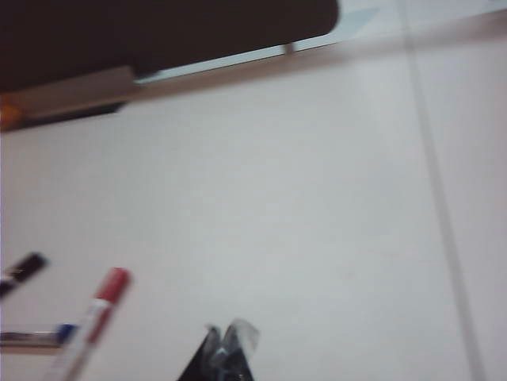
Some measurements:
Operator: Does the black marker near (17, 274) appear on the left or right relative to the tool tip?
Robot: Left
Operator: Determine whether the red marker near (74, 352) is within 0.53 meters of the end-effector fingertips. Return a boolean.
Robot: True
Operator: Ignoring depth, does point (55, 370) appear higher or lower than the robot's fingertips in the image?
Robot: Lower
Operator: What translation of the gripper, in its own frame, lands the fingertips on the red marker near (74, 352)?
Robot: 0.127 meters to the left; 0.158 meters down; 0.098 meters forward
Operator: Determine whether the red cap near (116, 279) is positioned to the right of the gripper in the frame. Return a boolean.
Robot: False
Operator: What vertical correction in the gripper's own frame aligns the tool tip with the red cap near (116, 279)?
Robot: 0.144 meters down
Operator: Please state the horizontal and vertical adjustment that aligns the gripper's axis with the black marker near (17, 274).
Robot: 0.235 meters to the left; 0.178 meters down
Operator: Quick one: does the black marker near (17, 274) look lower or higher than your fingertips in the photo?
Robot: Higher
